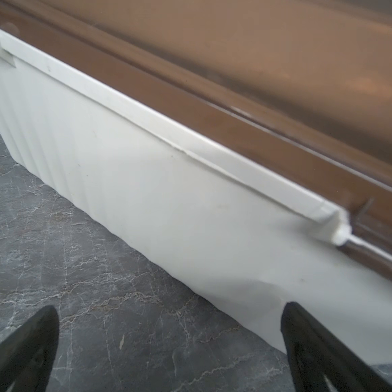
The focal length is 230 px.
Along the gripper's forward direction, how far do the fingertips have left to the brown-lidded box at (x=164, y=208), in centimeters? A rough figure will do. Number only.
4
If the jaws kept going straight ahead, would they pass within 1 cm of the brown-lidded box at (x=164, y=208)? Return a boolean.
false
